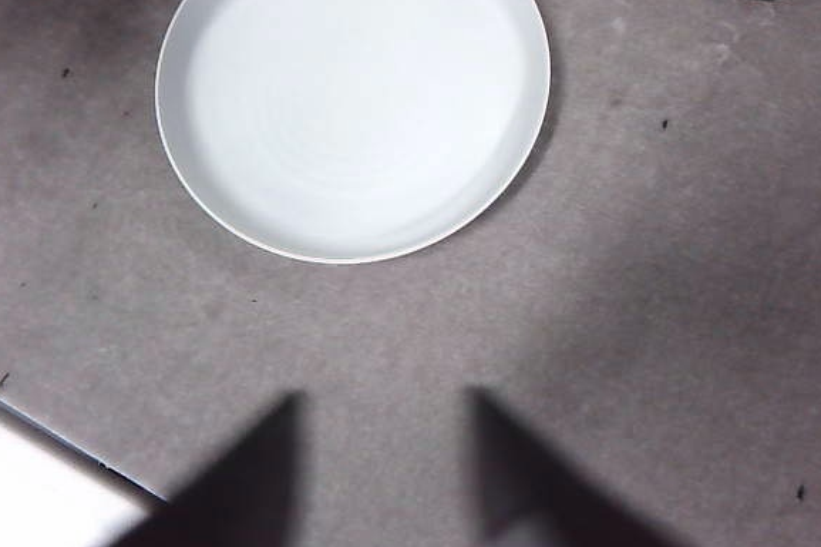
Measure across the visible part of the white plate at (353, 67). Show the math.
True span ≈ 18.6 cm
Opposite edges: (157, 88), (548, 88)
Apparent span = 548 - 157 = 391 px
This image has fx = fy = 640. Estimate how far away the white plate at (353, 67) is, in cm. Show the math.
Distance from the camera = focal length * true span / apparent span = 640 * 18.6 / 391 = 30.4 cm
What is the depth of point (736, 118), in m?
0.299
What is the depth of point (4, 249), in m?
0.316
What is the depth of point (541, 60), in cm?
29.8
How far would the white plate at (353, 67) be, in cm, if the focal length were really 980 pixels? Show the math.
Distance from the camera = focal length * true span / apparent span = 980 * 18.6 / 391 = 46.6 cm
